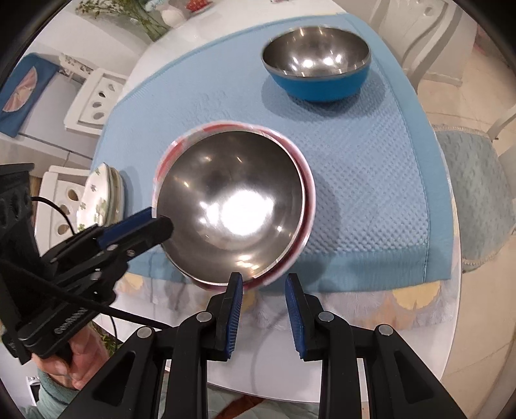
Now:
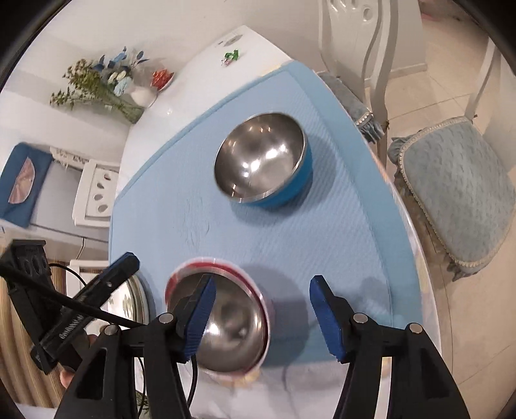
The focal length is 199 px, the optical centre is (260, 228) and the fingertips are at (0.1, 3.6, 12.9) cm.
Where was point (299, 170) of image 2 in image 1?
[355, 73]
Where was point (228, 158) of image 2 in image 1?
[280, 49]
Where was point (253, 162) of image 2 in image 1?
[306, 61]
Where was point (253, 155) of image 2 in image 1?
[308, 55]
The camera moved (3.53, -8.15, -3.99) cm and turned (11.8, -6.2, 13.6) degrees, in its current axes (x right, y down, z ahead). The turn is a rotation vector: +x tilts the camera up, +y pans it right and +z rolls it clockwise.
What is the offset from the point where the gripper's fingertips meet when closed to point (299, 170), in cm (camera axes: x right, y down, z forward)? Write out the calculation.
Same point in image 1: (355, 73)
Lens distortion: too large to triangulate
Depth ≈ 17.6 cm
Right of the camera ≈ 3.7 cm
Down from the camera ≈ -5.5 cm
From the fingertips = (right, down, depth) - fingertips = (3.7, -5.5, 17.6) - (0.1, 3.6, 12.9) = (3.6, -9.1, 4.7) cm
Between the fingers? no
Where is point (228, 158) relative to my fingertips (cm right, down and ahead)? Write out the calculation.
Same point in image 1: (280, 49)
Lens distortion: too large to triangulate
Depth ≈ 23.5 cm
Right of the camera ≈ -3.9 cm
Down from the camera ≈ -8.8 cm
From the fingertips = (right, down, depth) - fingertips = (-3.9, -8.8, 23.5) - (0.1, 3.6, 12.9) = (-4.0, -12.4, 10.6) cm
Between the fingers? no
